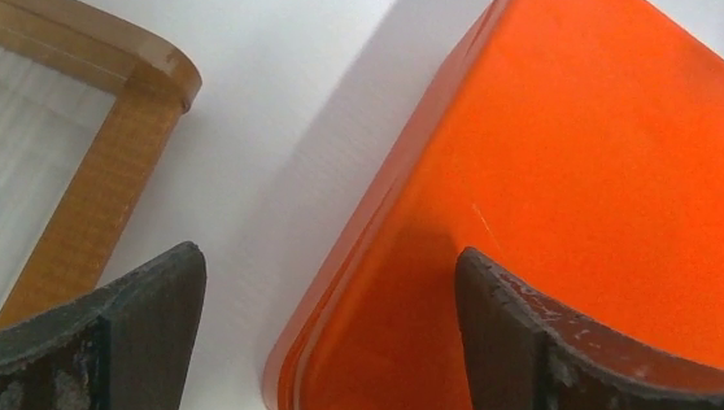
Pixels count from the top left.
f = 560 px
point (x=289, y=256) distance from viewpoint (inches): 8
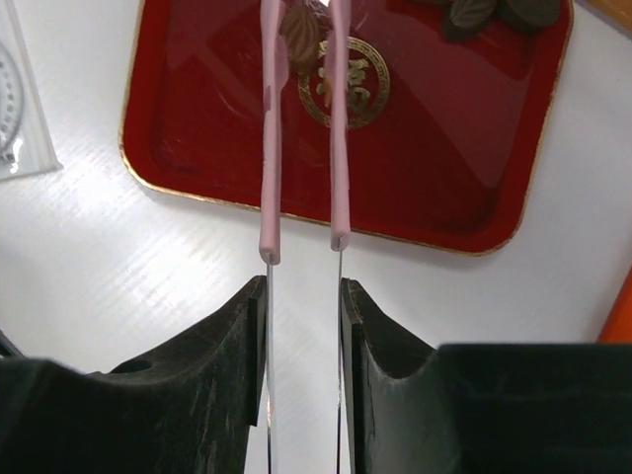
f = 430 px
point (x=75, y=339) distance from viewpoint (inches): 11
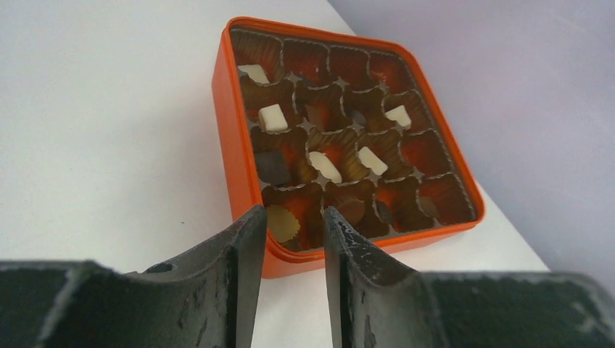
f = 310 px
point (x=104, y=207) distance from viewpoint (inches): 7
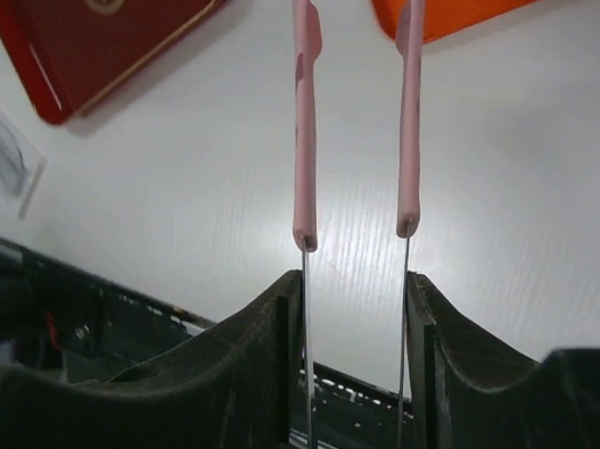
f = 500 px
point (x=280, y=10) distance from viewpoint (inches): 14
